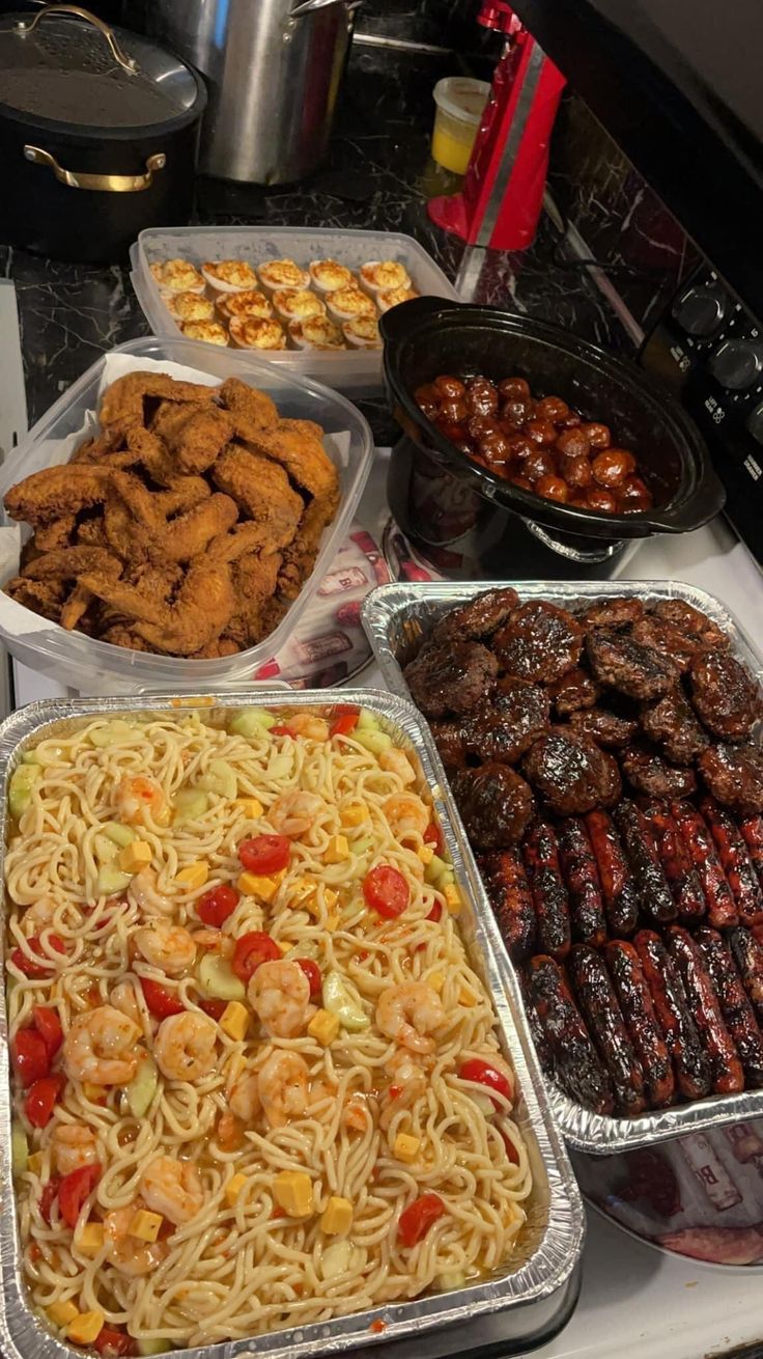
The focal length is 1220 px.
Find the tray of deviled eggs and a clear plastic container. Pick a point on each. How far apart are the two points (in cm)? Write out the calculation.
Tray of deviled eggs: pixel (283, 293), depth ≈ 122.4 cm
Clear plastic container: pixel (302, 252), depth ≈ 127.6 cm
Difference in the image plane ≈ 6.1 cm
Depth difference = 127.6 - 122.4 = 5.2 cm
Straight-line distance = sqrt(difference in the image plane^2 + depth difference^2) = sqrt(6.1^2 + 5.2^2) = 8.0 cm
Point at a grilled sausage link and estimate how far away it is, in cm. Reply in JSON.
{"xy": [674, 1017], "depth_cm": 81.7}
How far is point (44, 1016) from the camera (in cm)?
71.8
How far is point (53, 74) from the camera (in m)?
1.166
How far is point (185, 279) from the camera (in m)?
1.189
